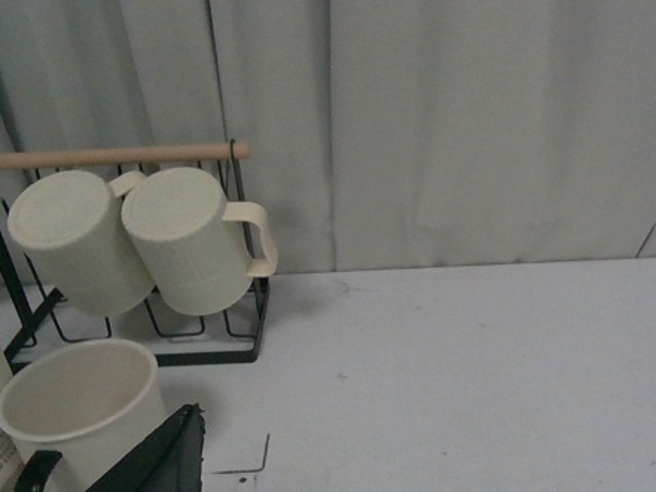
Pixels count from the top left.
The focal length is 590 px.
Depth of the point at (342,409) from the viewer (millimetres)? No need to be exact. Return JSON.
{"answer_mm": 472}
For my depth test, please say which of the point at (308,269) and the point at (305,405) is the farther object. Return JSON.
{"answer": "point at (308,269)"}
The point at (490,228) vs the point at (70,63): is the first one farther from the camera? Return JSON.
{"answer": true}
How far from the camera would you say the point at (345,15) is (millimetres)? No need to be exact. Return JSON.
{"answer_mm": 490}
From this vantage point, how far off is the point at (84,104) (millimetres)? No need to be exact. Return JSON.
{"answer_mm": 548}
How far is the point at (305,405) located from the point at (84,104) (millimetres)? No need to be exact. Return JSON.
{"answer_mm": 330}
